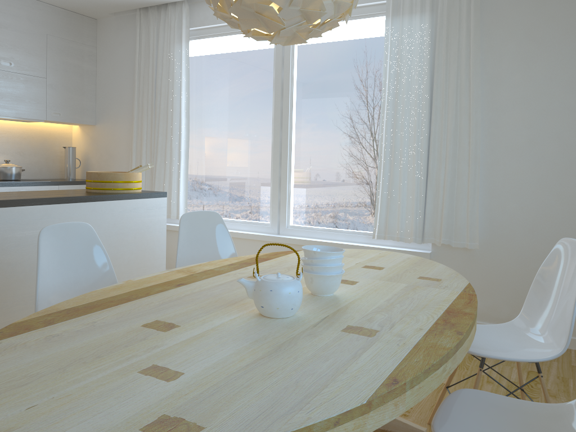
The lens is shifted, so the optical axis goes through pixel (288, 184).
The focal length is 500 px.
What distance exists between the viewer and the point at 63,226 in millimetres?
2105

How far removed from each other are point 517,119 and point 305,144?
170 cm

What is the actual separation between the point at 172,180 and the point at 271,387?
4.00 metres

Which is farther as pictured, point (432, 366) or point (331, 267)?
point (331, 267)

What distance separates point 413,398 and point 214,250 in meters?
1.87

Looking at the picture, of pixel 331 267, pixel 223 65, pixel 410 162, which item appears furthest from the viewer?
pixel 223 65

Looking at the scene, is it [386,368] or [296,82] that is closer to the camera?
[386,368]

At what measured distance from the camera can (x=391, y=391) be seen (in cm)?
100

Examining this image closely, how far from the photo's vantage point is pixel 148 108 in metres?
4.99

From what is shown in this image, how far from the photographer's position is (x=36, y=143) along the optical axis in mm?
5294

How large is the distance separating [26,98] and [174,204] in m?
1.73

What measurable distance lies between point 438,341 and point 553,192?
2504mm

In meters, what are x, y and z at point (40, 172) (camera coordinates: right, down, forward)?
(-2.66, -0.13, 5.35)

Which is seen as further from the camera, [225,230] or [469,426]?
[225,230]

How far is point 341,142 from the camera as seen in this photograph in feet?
13.7

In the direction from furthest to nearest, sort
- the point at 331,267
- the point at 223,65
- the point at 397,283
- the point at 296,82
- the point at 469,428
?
the point at 223,65 > the point at 296,82 > the point at 397,283 > the point at 331,267 > the point at 469,428

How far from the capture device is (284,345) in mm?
1227

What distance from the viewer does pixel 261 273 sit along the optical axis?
6.66ft

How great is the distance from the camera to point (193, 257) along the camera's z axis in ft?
8.87

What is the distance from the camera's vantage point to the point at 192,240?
2727 mm

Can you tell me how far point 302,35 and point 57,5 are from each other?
4.24 m

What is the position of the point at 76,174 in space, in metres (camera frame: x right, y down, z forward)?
(-2.41, -0.12, 5.66)

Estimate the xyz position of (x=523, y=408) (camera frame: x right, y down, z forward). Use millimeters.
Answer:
(703, 667, 1482)
